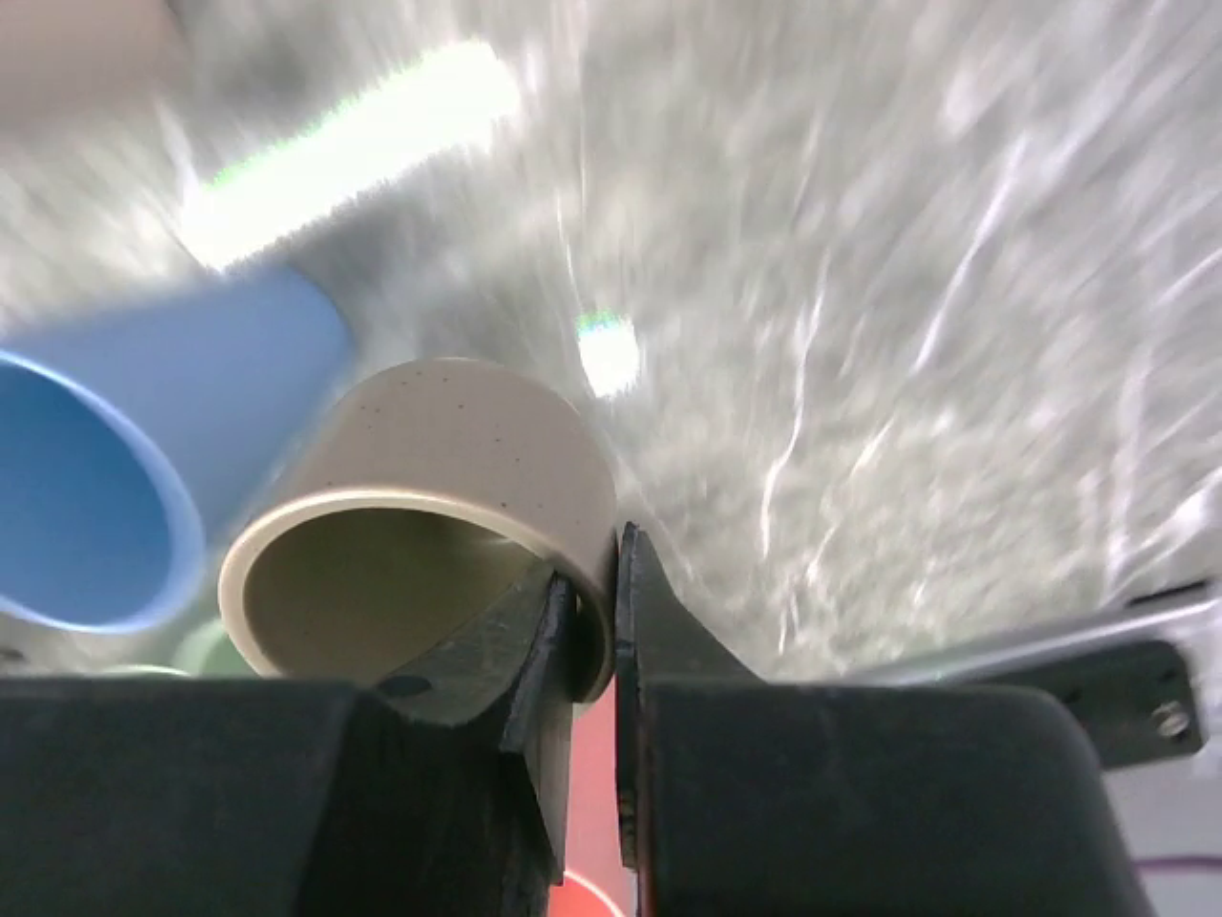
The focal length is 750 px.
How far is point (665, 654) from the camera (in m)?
0.085
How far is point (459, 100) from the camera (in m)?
0.255
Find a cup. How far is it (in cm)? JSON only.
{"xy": [146, 419], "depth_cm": 18.1}
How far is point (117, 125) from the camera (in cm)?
27.0
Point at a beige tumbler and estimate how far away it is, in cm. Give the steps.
Location: (451, 472)
Edge pixels: (268, 511), (613, 535)
Size in pixels = sqrt((613 - 268)^2 + (535 - 511)^2) = 346 px
Actual size ≈ 5.5 cm
Distance from the camera = focal length * actual size / size in pixels = 750 * 5.5 / 346 = 11.9 cm
